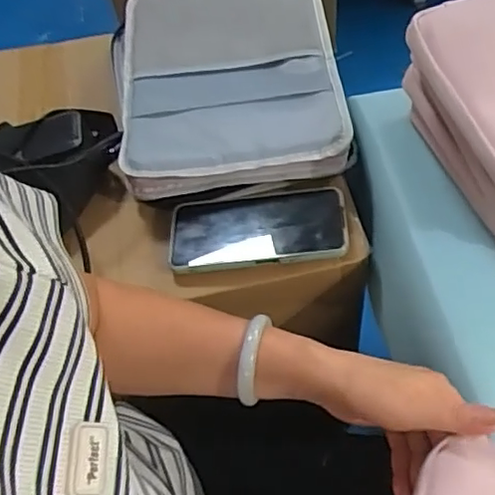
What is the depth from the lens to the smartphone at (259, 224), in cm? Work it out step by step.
Edges: (169, 239), (346, 220)
Physical span across the view ≈ 16.5 cm
Span in pixels = √((346 - 169)² + (239 - 220)²) = 178 px
Focal length ≈ 590 px
Depth = focal length × physical span / span in pixels = 590 × 16.5 / 178 = 54.7 cm
